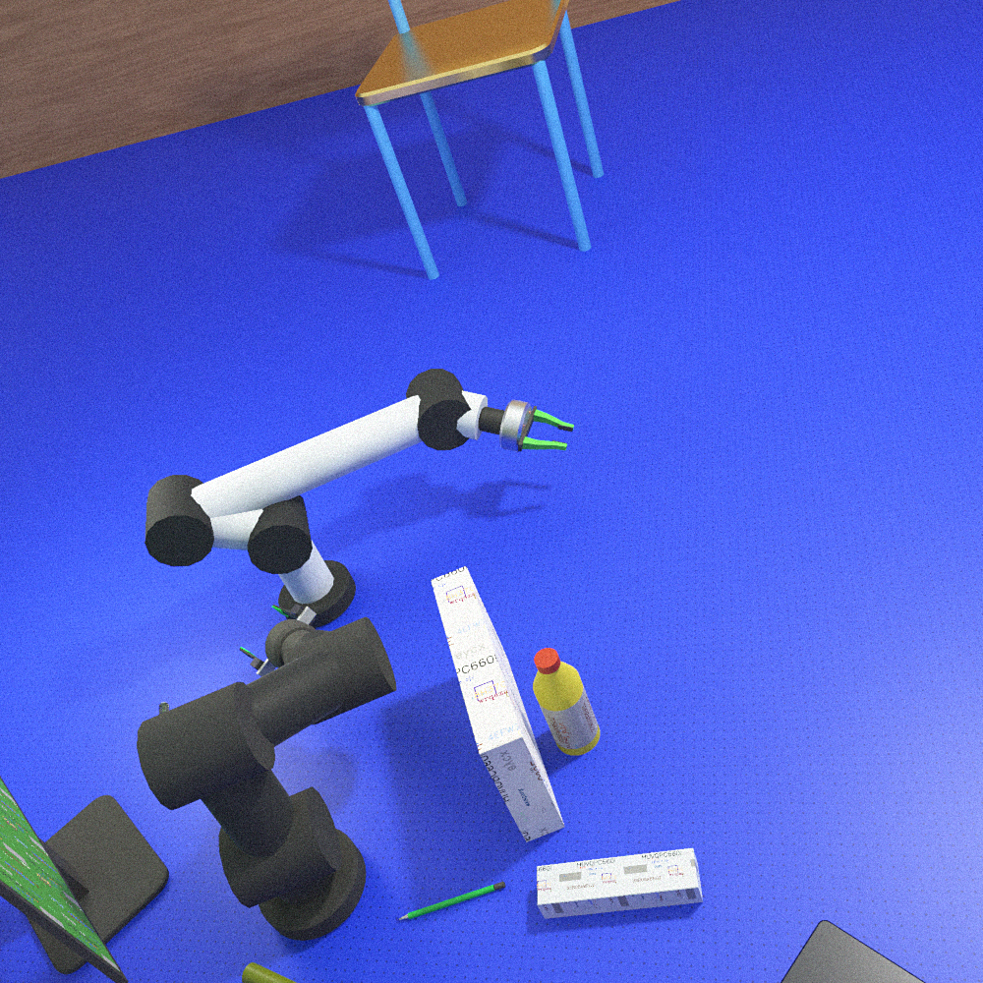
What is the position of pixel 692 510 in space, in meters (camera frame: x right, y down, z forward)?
(0.313, 0.030, 1.489)

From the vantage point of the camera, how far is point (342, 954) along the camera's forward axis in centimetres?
111.9

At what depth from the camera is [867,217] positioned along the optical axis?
1964 mm

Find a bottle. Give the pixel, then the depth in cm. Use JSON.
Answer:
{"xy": [564, 704], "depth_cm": 115.6}

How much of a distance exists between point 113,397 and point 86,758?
113.8 centimetres

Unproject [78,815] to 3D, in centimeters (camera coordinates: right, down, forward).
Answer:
(-59.8, 46.9, 138.3)

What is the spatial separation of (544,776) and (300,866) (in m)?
0.298

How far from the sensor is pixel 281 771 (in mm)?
1347

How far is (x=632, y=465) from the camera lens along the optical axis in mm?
1609

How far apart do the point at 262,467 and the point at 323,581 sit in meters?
0.216

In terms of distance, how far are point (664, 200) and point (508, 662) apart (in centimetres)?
136.7

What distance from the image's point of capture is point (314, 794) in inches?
45.00

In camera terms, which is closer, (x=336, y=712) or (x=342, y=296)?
(x=336, y=712)

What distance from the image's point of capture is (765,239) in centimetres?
201.8

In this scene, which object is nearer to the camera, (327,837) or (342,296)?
(327,837)

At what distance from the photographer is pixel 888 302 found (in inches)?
68.31

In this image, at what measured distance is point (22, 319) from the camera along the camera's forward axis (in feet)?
9.628

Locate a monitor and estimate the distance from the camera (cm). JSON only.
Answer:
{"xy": [92, 871], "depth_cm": 130.1}

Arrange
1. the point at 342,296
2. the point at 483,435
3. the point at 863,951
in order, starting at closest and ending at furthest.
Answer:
the point at 863,951, the point at 483,435, the point at 342,296
